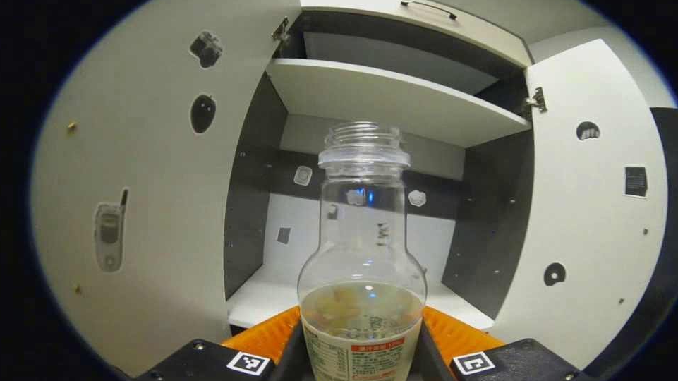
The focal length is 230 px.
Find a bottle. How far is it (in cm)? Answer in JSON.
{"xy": [362, 286], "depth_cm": 8.3}
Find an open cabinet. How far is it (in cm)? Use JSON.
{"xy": [398, 96], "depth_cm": 34.9}
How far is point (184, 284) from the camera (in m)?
0.16
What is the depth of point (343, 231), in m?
0.09
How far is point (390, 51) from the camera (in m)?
0.39
